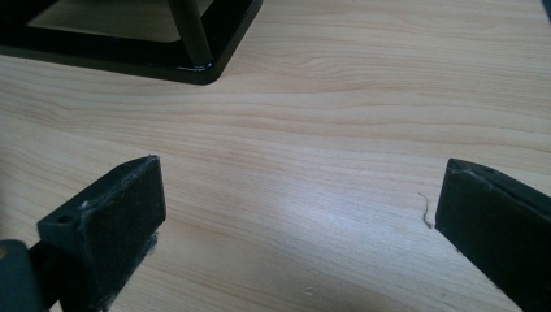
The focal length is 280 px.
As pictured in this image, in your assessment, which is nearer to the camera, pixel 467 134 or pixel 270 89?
pixel 467 134

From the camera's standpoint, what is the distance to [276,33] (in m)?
0.24

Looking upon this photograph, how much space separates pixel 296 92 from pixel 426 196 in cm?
10.5

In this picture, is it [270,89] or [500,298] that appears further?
[270,89]

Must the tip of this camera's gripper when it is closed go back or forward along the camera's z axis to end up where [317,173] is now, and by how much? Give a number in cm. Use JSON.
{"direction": "forward", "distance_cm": 4.8}

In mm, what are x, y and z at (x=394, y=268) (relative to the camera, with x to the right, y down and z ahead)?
(55, 52, 129)

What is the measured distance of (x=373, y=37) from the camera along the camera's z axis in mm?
229

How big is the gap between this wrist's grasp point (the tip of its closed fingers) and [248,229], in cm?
5.0

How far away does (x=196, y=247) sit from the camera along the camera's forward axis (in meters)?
0.14

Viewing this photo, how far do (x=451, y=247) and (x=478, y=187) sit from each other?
0.08 meters

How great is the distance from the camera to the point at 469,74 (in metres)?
0.20

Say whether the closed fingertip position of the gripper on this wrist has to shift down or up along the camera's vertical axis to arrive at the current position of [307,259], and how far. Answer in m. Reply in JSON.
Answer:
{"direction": "down", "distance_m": 0.043}

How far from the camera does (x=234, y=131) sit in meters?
0.18

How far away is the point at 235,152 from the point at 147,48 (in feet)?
0.40

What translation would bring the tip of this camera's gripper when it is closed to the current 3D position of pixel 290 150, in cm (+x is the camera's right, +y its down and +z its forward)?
(0.0, -1.0, 5.8)

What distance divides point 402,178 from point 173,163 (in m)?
0.13

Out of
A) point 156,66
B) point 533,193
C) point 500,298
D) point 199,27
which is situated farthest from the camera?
point 156,66

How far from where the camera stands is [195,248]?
5.53 inches

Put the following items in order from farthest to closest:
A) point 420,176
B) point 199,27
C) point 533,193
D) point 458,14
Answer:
point 458,14
point 199,27
point 420,176
point 533,193

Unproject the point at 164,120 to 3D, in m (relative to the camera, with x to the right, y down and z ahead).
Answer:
(-0.075, -0.024, 0.192)

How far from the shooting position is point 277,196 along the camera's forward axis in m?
0.15

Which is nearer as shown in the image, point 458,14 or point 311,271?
point 311,271

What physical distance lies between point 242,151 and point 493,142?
0.485 ft

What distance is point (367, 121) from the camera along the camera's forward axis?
0.588 feet

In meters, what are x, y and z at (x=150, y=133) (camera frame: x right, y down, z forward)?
(-0.083, -0.015, 0.186)

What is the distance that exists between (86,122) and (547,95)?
0.31 m

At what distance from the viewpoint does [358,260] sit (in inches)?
5.19
